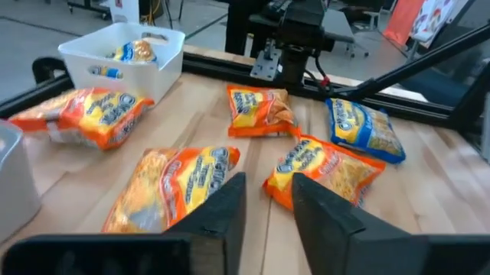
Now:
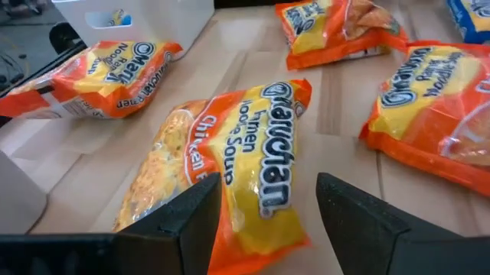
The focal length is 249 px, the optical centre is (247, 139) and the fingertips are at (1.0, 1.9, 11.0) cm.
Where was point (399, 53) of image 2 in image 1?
[297, 138]
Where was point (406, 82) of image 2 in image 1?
[291, 159]
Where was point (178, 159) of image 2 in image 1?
[155, 185]
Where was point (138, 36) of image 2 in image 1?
[123, 88]
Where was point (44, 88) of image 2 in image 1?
[53, 119]
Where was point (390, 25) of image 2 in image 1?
[293, 121]
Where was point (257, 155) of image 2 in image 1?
[205, 189]
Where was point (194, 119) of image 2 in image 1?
[168, 161]
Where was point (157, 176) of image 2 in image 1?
[142, 194]
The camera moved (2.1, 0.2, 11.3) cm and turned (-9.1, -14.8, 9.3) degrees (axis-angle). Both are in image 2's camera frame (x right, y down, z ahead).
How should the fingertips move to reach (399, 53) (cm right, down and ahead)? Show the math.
Same point in image 1: (297, 138)
Lens distortion: small
Without the rotation = (297, 138) rotated by (9.1, 14.8, -9.3) degrees = (366, 81)
Disparity in x = 366 − 399 = -33 px
Pixels from centre = 366 − 247 = 119 px
Depth = (focal length × move right − pixels from centre × move ahead) ÷ disparity = (249 × 2.1 − 119 × 11.3) ÷ (-33) = (522.9 − 1344.7) ÷ (-33) = -821.8 ÷ (-33) = 24.9 cm
Right of the camera ≈ 15.4 cm
Down from the camera ≈ -8.8 cm
From the fingertips = (right, down, depth) − fingertips = (15.4, -8.8, 24.9) − (1.0, 1.9, 11.0) = (14.4, -10.7, 13.9) cm
Between the fingers? no
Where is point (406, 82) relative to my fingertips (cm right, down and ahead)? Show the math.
Same point in image 1: (291, 159)
Lens distortion: small
Without the rotation = (291, 159) rotated by (9.1, 14.8, -9.3) degrees = (362, 106)
Disparity in x = 362 − 406 = -44 px
Pixels from centre = 362 − 247 = 115 px
Depth = (focal length × move right − pixels from centre × move ahead) ÷ disparity = (249 × 2.1 − 115 × 11.3) ÷ (-44) = (522.9 − 1299.5) ÷ (-44) = -776.6 ÷ (-44) = 17.7 cm
Right of the camera ≈ 11.4 cm
Down from the camera ≈ -4.2 cm
From the fingertips = (right, down, depth) − fingertips = (11.4, -4.2, 17.7) − (1.0, 1.9, 11.0) = (10.4, -6.1, 6.7) cm
Between the fingers? no
